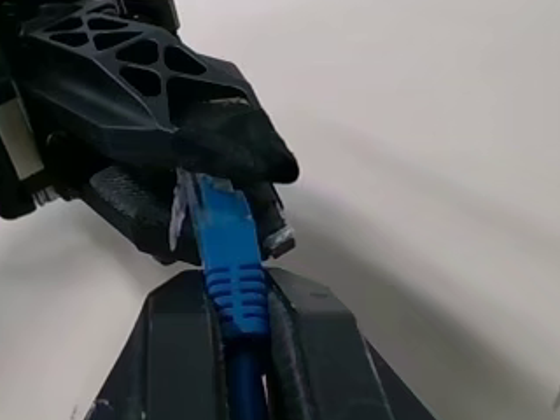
Estimate the real-world distance between pixel (6, 116) and pixel (209, 413).
=> They're about 11.0 centimeters apart.
What distance separates pixel (231, 69) from the camera?
=> I'd estimate 12.7 centimeters.
How far away does pixel (209, 413) sit from the point where this was shot?
=> Looks like 6.4 centimeters.
Compared with pixel (210, 93), is pixel (196, 217) farther from the camera? Answer yes or no.
=> no
How far are pixel (196, 217) and pixel (210, 93) from each other?
=> Looks like 2.9 centimeters.
